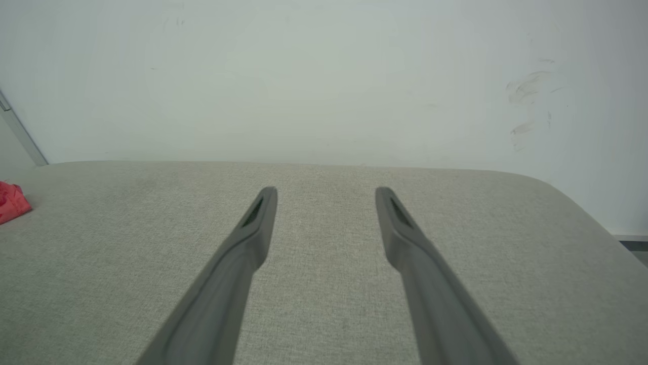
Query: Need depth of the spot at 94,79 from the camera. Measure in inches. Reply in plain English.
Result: The spot at 94,79 appears at a camera distance of 24.2 in.
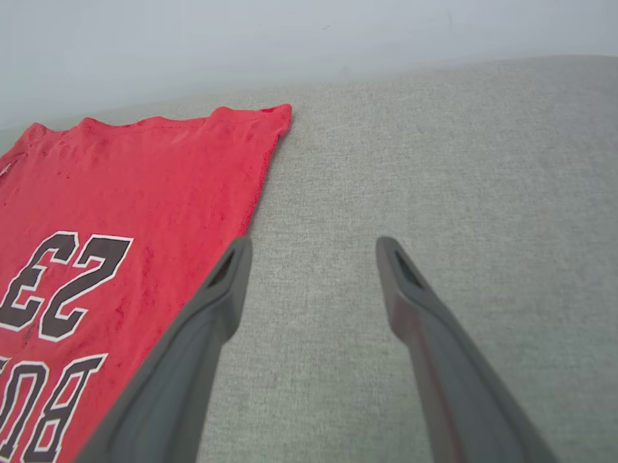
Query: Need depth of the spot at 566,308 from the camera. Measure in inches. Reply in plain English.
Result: The spot at 566,308 appears at a camera distance of 6.5 in.
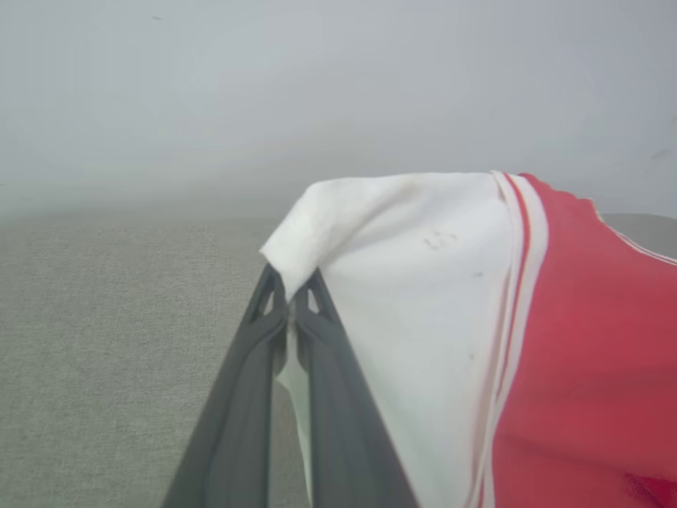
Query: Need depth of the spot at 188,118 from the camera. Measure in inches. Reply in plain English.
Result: The spot at 188,118 appears at a camera distance of 17.2 in.
